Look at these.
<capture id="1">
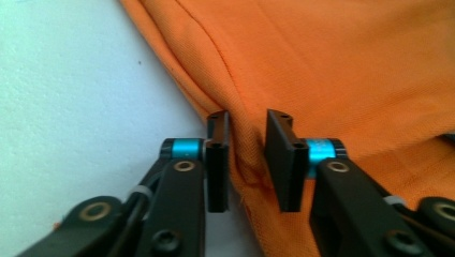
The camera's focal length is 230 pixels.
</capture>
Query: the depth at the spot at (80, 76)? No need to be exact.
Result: approx. 126 mm
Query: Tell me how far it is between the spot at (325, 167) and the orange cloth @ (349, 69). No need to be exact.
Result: approx. 104 mm
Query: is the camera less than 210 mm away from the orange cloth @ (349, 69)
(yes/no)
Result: yes
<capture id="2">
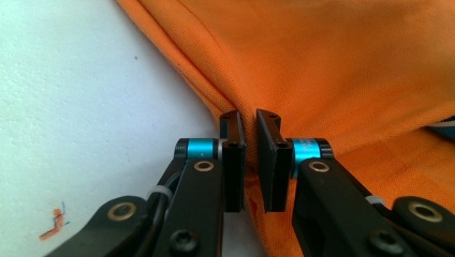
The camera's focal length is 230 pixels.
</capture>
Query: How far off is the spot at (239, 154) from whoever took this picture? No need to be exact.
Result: approx. 78 mm
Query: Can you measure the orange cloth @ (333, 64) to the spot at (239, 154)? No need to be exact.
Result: approx. 111 mm
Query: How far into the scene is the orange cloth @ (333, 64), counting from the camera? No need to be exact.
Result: approx. 152 mm
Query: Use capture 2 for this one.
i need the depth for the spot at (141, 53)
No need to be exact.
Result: approx. 142 mm
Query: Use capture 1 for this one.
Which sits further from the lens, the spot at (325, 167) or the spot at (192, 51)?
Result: the spot at (192, 51)
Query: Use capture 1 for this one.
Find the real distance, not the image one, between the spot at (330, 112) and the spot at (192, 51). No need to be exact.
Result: approx. 78 mm
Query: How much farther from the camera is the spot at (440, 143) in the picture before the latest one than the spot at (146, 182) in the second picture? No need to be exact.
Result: 23 mm
